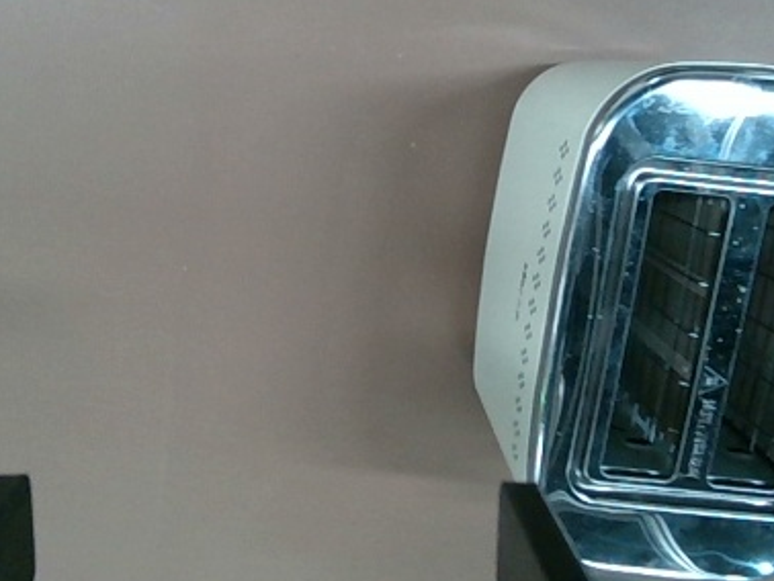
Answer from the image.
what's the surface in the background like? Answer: it's a plain, flat brownish-grey surface with a few tiny specks on it.
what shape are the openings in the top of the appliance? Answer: long, narrow rectangles
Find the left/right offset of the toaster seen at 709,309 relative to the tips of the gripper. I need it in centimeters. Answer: 18.8 to the right
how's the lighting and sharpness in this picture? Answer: the light is fairly dim with bright glare on the shiny metal, and the image is a bit soft and grainy.
